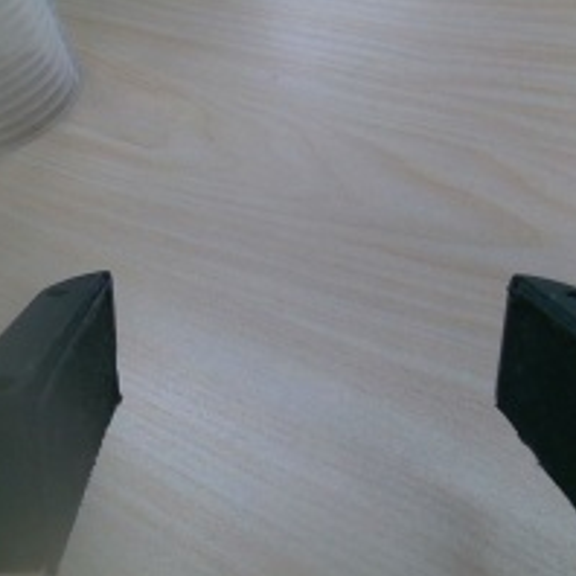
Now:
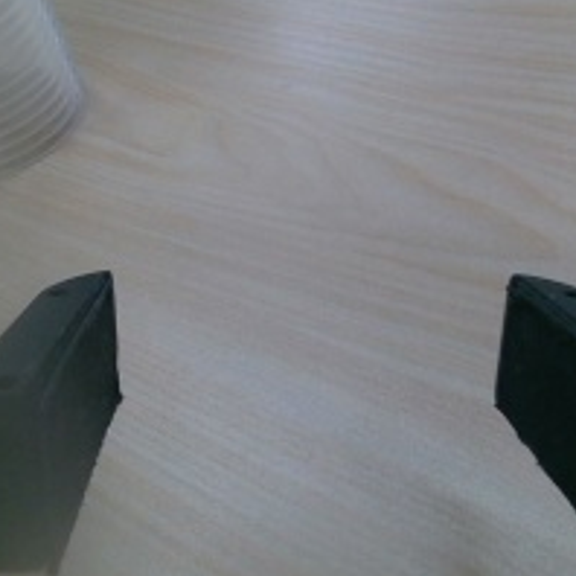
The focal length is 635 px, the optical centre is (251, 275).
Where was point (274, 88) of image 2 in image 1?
[262, 80]
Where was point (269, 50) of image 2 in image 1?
[257, 43]
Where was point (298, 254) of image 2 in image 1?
[284, 243]
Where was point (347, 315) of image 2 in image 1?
[333, 303]
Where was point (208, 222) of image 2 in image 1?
[195, 213]
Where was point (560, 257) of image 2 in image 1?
[543, 244]
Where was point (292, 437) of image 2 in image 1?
[278, 423]
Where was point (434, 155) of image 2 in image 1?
[420, 145]
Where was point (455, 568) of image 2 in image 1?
[437, 549]
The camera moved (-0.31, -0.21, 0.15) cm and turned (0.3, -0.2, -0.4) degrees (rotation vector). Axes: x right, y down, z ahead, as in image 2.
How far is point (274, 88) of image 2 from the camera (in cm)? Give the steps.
Same point in image 1: (262, 80)
Lens distortion: small
Without the rotation = (262, 80) rotated by (-0.3, 0.2, 0.4) degrees = (266, 84)
Parallax in x = 266 - 274 = -8 px, too small to triangulate
Depth ~ 23.3 cm
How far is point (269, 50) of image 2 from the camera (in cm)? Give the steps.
Same point in image 1: (257, 43)
Lens distortion: small
Without the rotation = (257, 43) rotated by (-0.3, 0.2, 0.4) degrees = (261, 47)
Parallax in x = 261 - 269 = -8 px, too small to triangulate
Depth ~ 24.8 cm
